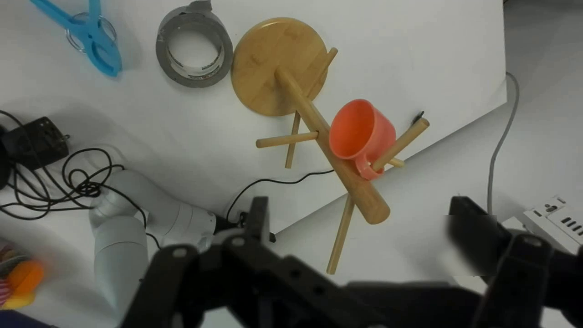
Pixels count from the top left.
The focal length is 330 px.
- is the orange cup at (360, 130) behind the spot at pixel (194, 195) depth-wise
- No
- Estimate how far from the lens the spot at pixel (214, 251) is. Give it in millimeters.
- 118 millimeters, roughly.
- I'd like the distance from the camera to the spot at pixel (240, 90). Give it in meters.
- I'd estimate 0.534 meters.
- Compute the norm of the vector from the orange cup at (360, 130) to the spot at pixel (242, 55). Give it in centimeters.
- About 27.2 centimeters, straight-line.
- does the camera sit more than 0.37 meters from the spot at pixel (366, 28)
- Yes
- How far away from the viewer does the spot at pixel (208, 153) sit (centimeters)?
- The spot at pixel (208, 153) sits about 60.6 centimeters away.
